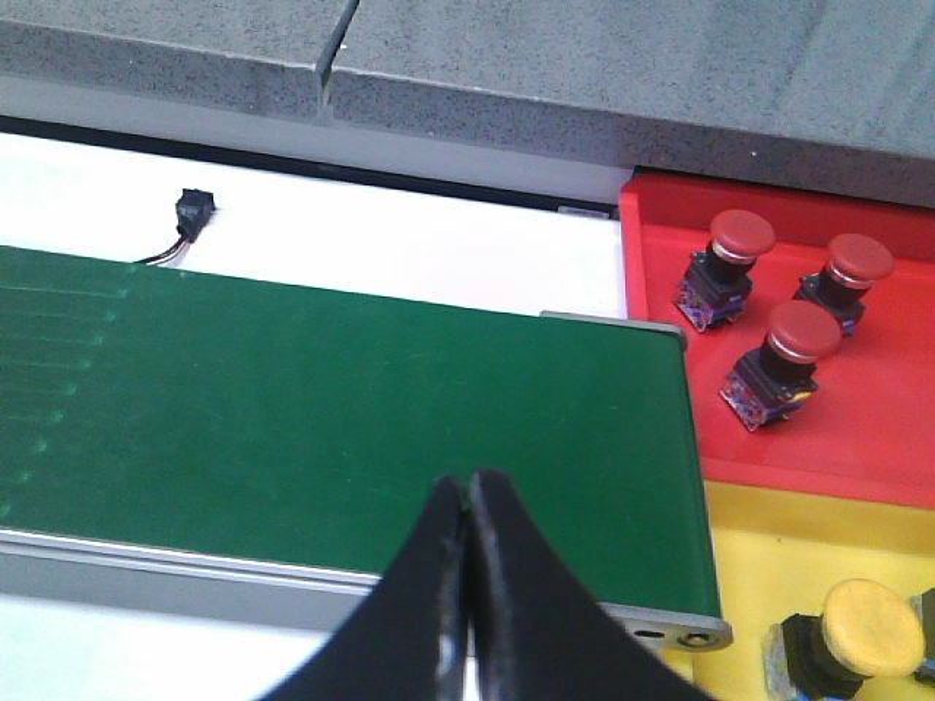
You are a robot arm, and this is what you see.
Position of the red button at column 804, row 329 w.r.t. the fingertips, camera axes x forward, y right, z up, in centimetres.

(26.2, 17.5, 3.4)

